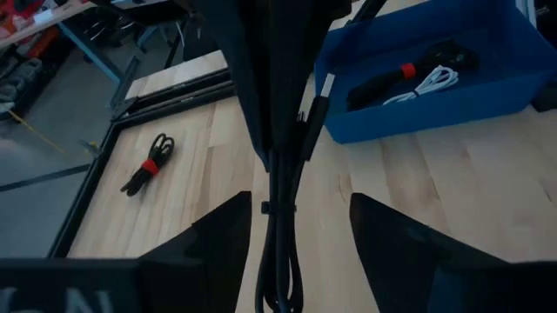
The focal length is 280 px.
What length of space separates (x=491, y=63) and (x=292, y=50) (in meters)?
0.40

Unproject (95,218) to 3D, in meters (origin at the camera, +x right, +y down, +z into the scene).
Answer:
(-0.328, 0.106, 0.495)

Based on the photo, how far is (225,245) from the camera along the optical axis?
70 mm

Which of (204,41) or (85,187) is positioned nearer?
(85,187)

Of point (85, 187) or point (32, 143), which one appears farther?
point (32, 143)

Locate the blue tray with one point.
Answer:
(487,78)

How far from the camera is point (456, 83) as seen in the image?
384 millimetres

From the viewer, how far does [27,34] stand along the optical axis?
1981 millimetres

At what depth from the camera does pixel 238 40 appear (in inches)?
4.67

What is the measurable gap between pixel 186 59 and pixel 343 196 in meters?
2.13

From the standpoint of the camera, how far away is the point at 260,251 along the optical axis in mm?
351

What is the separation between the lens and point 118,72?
2731 mm

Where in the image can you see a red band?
[409,70]

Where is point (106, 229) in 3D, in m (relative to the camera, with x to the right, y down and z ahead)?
(-0.292, 0.119, 0.469)

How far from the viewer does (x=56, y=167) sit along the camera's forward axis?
2336 millimetres

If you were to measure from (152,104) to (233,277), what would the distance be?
63.9cm

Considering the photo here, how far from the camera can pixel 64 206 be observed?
6.516ft

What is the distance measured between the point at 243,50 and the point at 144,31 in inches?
141.26
